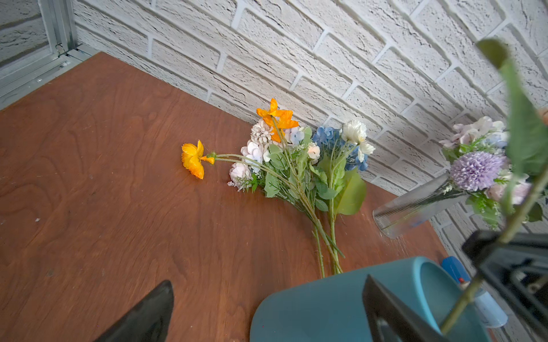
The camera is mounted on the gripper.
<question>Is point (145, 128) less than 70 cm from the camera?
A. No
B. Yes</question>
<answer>B</answer>
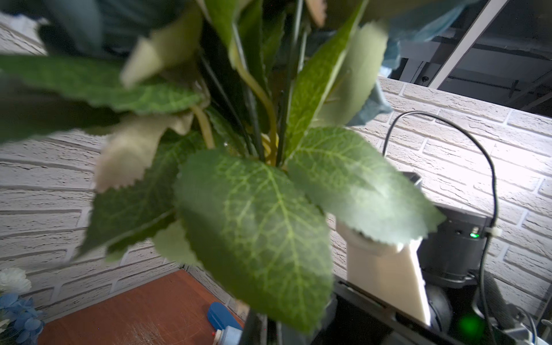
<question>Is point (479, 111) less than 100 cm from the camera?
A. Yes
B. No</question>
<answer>A</answer>
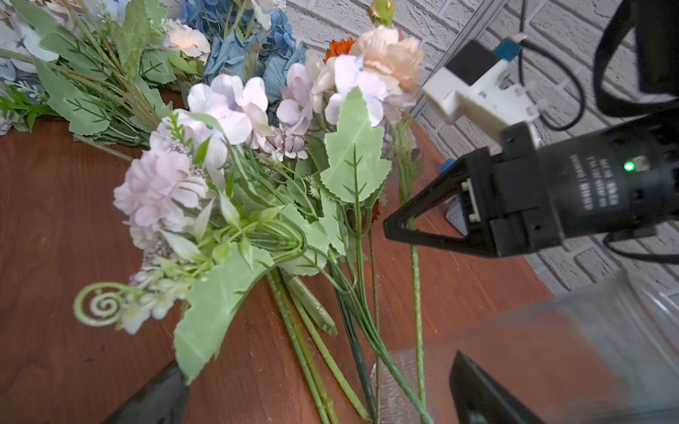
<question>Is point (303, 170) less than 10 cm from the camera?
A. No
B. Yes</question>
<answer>A</answer>
